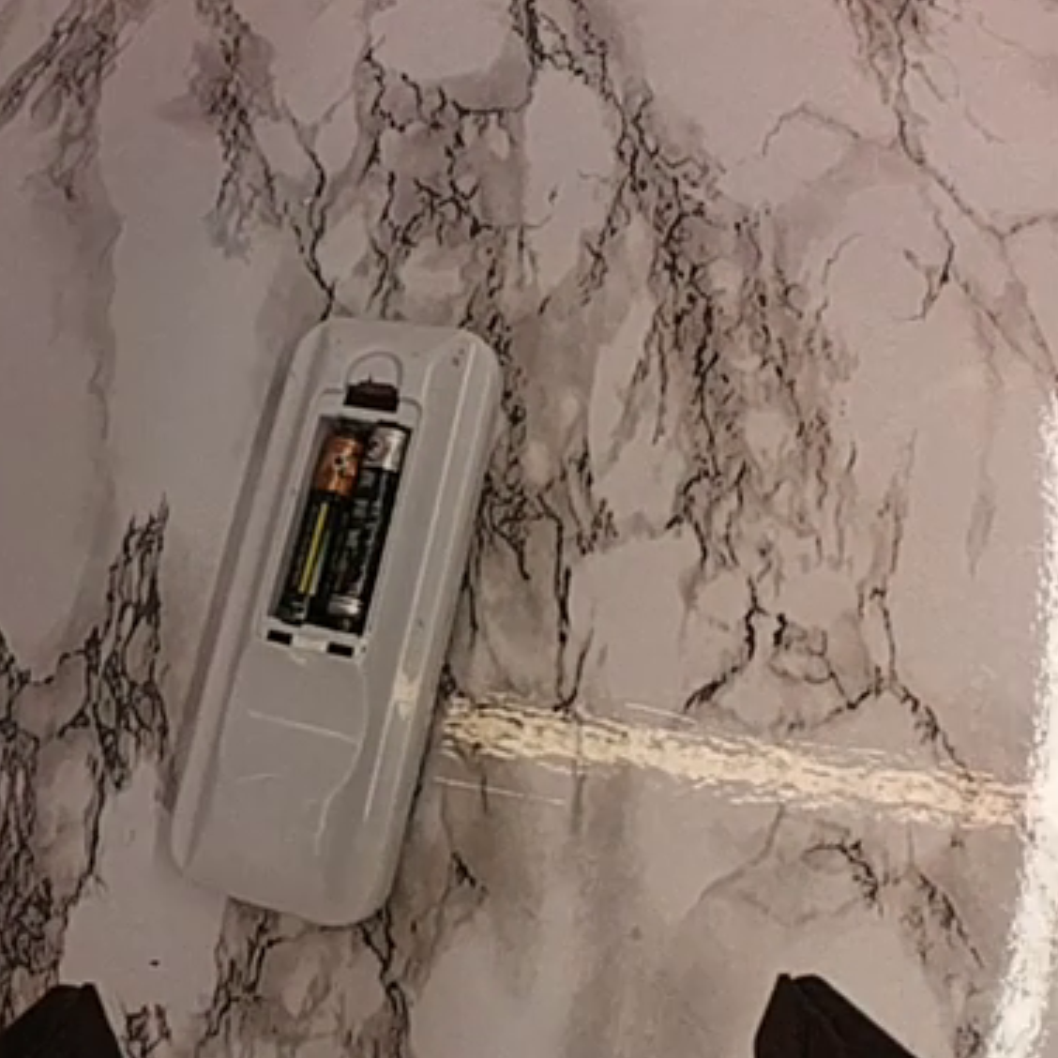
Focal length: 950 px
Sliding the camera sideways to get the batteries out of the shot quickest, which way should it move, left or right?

Right

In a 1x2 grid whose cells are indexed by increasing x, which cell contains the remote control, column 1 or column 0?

Column 0

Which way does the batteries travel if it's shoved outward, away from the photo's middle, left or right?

Left

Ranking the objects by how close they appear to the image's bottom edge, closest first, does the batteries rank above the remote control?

No

